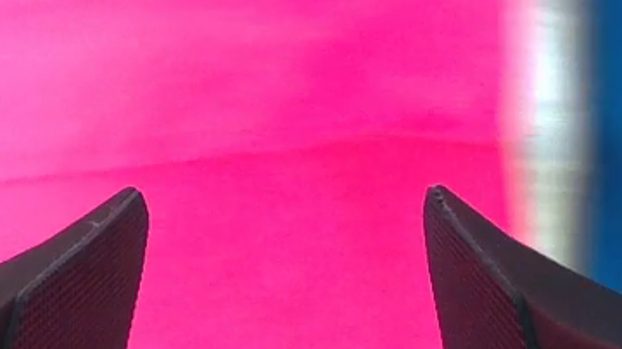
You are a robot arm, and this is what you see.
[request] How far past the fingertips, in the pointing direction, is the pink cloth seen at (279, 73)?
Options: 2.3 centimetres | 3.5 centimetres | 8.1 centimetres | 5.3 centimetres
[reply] 8.1 centimetres
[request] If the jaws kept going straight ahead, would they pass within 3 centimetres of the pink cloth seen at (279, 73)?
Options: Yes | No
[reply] No
